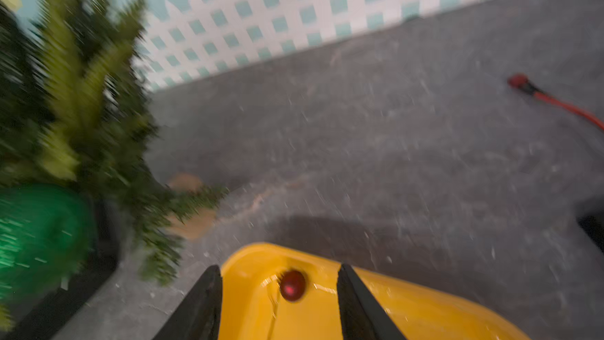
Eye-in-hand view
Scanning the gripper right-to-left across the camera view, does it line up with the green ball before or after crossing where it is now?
after
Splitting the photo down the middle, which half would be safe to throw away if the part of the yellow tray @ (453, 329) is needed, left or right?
left
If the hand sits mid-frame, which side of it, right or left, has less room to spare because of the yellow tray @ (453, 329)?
right
